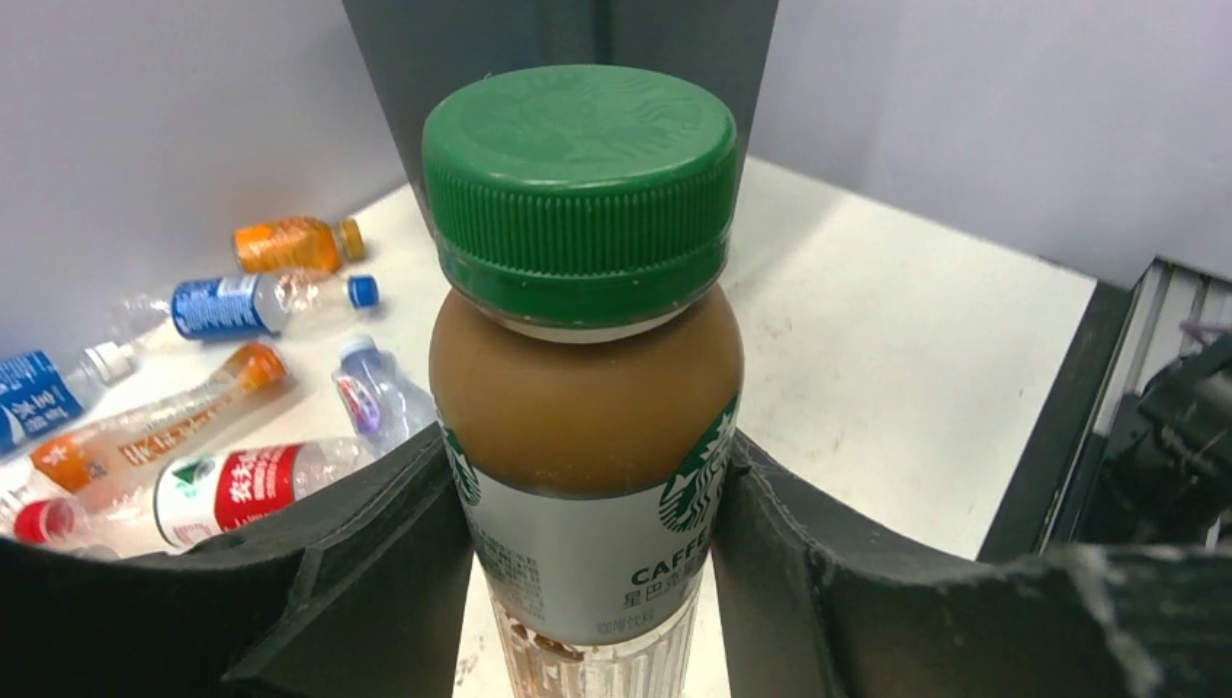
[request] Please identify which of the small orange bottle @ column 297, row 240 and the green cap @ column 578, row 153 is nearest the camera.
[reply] the green cap
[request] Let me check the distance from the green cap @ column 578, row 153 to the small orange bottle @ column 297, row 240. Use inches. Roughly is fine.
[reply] approx. 25 in
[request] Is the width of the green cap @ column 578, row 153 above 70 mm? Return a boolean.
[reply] false
